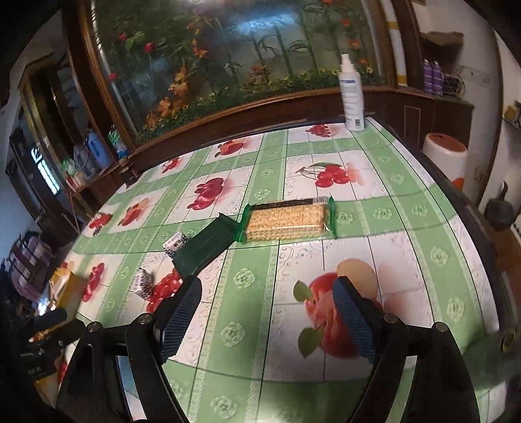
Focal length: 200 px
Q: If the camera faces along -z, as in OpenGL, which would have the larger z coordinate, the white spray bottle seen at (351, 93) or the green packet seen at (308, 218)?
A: the green packet
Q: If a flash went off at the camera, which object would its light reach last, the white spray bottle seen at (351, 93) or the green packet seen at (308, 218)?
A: the white spray bottle
